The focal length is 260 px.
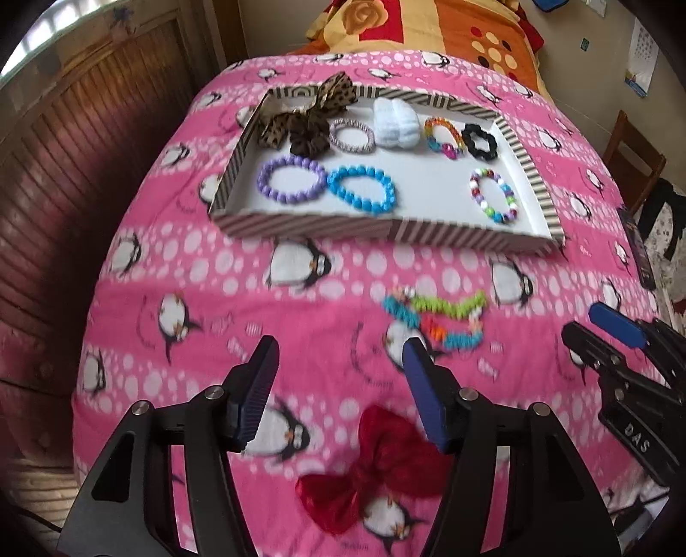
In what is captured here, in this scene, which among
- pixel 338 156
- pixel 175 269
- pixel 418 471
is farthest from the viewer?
pixel 338 156

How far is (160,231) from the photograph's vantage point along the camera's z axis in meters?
0.221

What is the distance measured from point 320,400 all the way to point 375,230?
0.133 meters

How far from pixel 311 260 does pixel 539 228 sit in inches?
9.57

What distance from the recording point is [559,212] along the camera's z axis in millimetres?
248

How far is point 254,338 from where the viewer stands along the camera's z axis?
18.7 cm

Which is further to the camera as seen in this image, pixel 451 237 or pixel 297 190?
pixel 297 190

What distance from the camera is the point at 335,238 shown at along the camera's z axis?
21.8 cm

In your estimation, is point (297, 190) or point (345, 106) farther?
point (345, 106)

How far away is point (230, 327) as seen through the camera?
19.0cm

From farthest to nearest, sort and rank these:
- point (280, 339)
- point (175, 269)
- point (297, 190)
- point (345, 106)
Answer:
point (345, 106) → point (297, 190) → point (175, 269) → point (280, 339)

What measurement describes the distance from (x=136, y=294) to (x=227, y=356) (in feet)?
0.387

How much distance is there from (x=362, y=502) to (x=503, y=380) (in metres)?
0.141

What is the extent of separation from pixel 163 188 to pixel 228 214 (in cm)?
13.7

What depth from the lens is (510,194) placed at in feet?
0.786

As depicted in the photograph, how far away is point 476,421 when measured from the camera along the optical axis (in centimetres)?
6.2

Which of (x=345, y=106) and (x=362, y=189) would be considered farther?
(x=345, y=106)

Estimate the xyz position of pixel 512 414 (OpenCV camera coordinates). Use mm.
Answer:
(58, 45, 67)

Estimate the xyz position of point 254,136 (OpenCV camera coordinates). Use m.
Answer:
(-0.096, -0.163, 0.255)

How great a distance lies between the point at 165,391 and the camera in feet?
0.539

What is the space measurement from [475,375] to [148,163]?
2.073 feet

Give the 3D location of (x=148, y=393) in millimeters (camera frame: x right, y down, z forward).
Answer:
(-158, 92, 161)

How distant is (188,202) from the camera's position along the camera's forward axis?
0.235 meters
